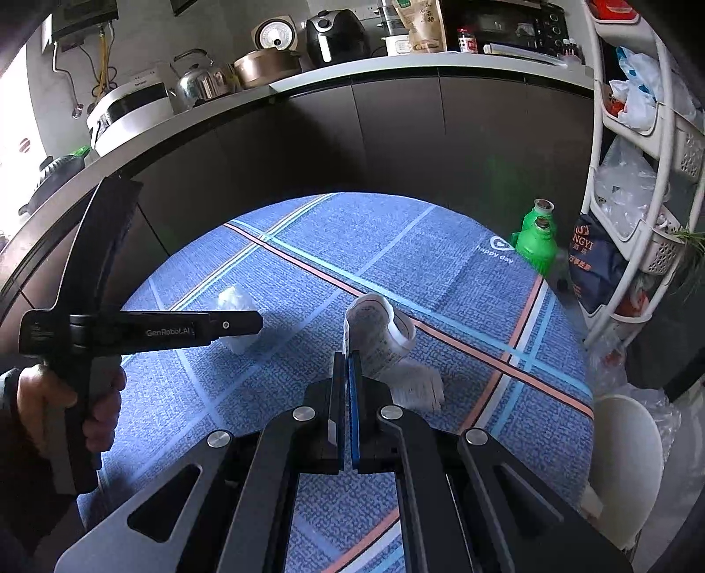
**Find the real distance, not the image one, between the spot at (530, 99) and the spot at (413, 288).**
90.5 cm

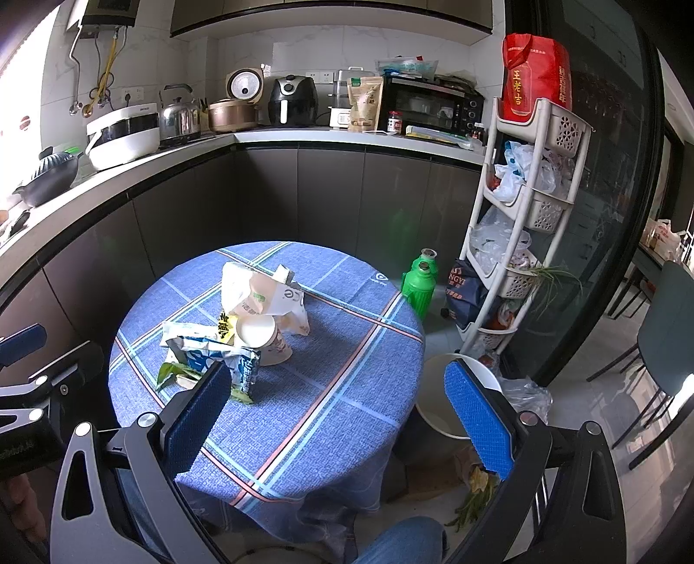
**Find the real distance, not the image one, between the spot at (486, 491) and the spot at (374, 162).**
134.5 cm

